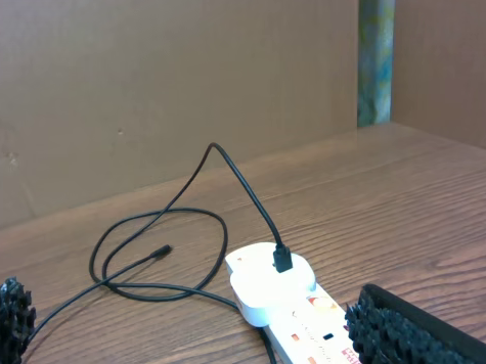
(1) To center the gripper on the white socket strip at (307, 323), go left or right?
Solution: right
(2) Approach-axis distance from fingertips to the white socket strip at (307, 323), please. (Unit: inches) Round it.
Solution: about 5 in
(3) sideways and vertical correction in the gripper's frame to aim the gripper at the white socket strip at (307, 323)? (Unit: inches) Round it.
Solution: 3 in to the right and 6 in down
